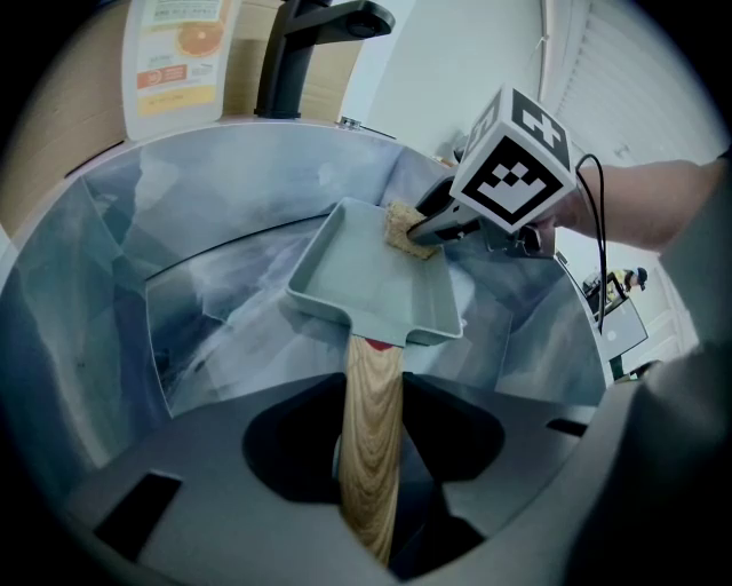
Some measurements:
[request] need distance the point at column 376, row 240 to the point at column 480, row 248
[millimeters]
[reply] ~173 mm.
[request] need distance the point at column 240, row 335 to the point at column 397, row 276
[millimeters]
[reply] ~185 mm.
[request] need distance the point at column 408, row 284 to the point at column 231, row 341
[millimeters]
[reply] ~201 mm.
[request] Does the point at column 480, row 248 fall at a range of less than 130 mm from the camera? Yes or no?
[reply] No.
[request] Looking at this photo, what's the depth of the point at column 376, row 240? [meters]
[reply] ~0.257 m.
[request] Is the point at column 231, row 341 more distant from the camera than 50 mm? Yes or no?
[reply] Yes.
